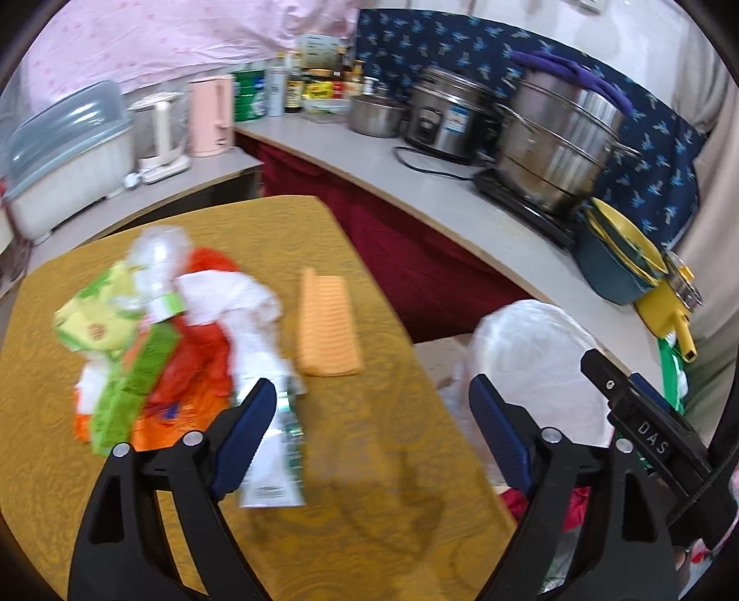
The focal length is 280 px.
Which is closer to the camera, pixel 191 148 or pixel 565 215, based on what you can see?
pixel 565 215

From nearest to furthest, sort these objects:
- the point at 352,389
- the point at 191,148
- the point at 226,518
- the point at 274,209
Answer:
the point at 226,518, the point at 352,389, the point at 274,209, the point at 191,148

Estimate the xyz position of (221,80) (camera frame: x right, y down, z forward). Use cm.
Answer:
(-38.8, -57.3, 49.6)

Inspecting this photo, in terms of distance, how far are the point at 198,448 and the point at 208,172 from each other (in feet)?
2.42

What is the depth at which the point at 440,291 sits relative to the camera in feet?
2.21

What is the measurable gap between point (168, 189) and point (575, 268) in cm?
94.3

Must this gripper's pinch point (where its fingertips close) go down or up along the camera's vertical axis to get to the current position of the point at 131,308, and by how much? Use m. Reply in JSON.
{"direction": "up", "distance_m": 0.028}

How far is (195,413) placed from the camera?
0.663ft

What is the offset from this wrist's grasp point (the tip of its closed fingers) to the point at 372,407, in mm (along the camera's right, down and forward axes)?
(3, 70, 134)

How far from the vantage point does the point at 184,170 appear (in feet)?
1.88

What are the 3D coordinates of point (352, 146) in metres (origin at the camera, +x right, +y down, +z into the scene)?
(-0.047, -0.400, 0.665)

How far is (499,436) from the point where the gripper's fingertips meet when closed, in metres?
0.07

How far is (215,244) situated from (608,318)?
0.71 meters

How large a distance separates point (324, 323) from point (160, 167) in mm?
660

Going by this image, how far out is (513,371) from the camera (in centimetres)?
46.7

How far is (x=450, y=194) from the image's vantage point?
564mm

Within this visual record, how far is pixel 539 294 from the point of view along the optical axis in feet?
1.32

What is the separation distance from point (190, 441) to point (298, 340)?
0.24 meters

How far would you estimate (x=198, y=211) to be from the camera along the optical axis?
1.385 ft

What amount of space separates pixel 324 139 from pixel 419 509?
796mm

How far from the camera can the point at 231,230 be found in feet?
1.31

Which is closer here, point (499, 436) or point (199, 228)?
point (499, 436)

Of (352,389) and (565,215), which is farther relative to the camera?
(565,215)

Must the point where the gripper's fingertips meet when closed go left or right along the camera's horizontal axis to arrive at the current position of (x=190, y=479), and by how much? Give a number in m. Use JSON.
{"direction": "left", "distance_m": 0.047}

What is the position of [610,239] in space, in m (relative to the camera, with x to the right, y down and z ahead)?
(0.452, -0.114, 0.385)

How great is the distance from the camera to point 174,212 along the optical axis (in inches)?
21.08

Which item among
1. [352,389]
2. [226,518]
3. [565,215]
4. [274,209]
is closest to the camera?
[226,518]
